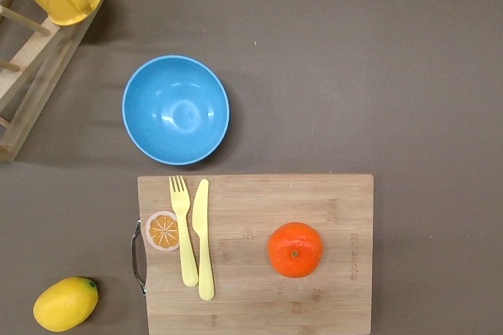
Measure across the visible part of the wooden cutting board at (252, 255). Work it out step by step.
Real span ~ 32.3 cm
Endpoints: (146, 255), (371, 255)
Apparent span = 371 - 146 = 225 px
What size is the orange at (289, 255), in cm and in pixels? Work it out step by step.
Real span ~ 7.4 cm
Endpoints: (275, 269), (315, 230)
Apparent span = sqrt((315 - 275)**2 + (269 - 230)**2) = 56 px
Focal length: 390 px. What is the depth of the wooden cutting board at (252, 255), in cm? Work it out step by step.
Depth = focal length * real span / apparent span = 390 * 32.3 / 225 = 56.0 cm
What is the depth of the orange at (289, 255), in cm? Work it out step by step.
Depth = focal length * real span / apparent span = 390 * 7.4 / 56 = 51.5 cm
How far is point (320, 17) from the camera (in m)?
0.521
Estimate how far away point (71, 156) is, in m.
0.543
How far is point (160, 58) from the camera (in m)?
0.484
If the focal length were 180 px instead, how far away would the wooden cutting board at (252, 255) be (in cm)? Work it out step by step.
Depth = focal length * real span / apparent span = 180 * 32.3 / 225 = 25.8 cm
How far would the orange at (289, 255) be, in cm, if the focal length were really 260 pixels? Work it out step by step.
Depth = focal length * real span / apparent span = 260 * 7.4 / 56 = 34.4 cm
